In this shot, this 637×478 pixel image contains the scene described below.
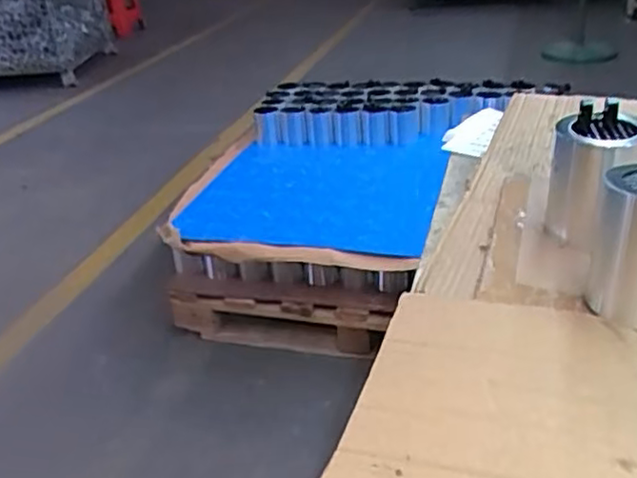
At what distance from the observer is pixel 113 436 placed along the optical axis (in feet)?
5.389

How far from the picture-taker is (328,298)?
1665 millimetres

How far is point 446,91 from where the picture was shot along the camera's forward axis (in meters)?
2.230

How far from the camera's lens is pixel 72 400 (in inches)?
68.13

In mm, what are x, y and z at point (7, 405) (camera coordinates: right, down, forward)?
(-795, 424, 1728)

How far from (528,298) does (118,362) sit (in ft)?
4.676

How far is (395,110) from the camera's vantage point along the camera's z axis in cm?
220.2

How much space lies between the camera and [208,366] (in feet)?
5.852

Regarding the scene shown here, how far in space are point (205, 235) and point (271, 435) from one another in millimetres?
540

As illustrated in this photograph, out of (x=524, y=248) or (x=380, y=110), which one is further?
(x=380, y=110)

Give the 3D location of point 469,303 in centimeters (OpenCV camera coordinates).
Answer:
(13.1, 5.6, 59.1)

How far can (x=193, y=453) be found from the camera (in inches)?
62.26

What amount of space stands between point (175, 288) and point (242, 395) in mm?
356

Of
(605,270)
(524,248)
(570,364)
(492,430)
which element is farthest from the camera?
(524,248)

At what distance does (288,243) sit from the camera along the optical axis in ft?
5.487

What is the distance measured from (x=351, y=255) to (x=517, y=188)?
2.785 ft

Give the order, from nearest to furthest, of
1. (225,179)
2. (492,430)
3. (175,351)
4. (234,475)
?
(492,430) → (234,475) → (175,351) → (225,179)

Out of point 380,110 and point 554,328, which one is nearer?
point 554,328

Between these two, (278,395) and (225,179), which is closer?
(278,395)

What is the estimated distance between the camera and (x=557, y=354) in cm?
51.4

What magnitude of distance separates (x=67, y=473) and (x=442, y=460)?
140.3cm

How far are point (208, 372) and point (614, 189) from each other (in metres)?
1.407

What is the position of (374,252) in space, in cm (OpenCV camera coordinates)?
(13.3, 3.3, 161.0)
